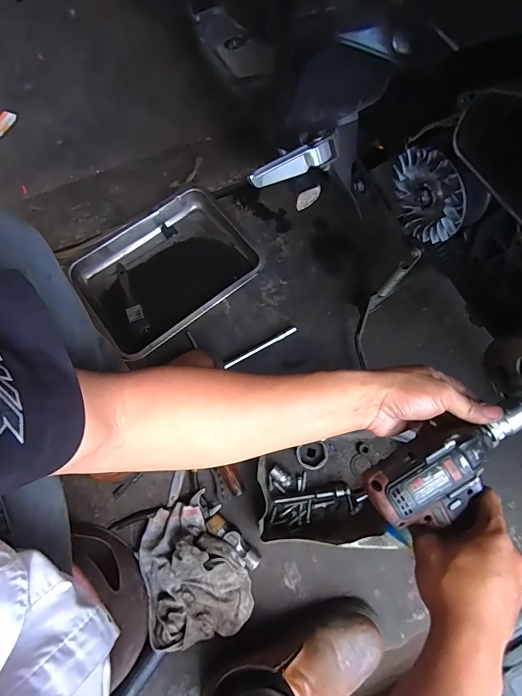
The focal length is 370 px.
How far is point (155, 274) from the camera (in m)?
0.74
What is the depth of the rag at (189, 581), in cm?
57.7
